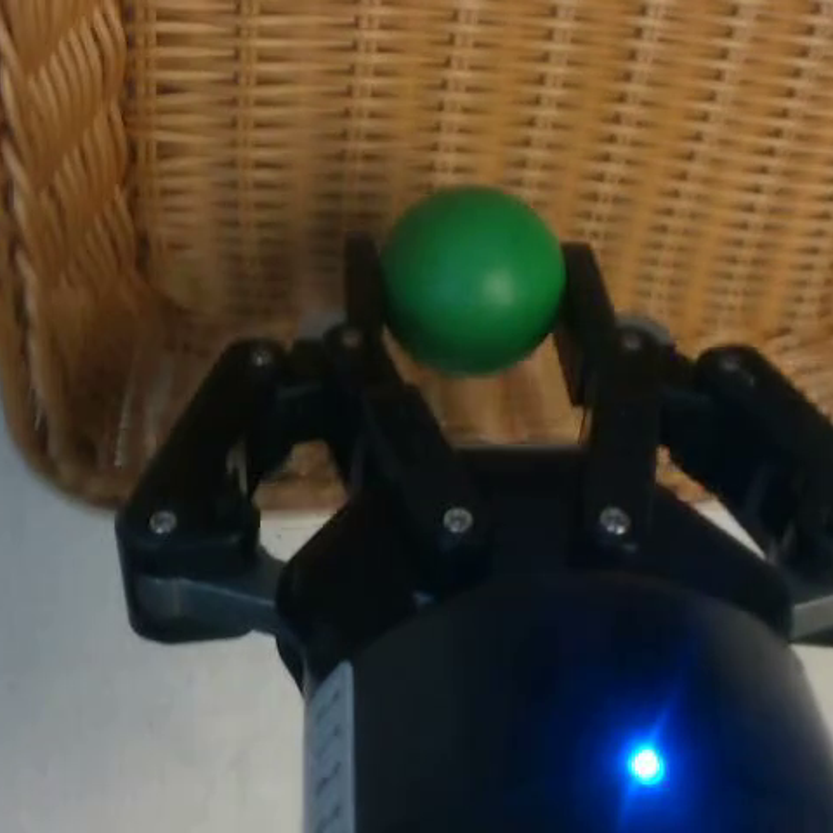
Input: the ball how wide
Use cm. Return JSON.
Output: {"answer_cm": 3.5}
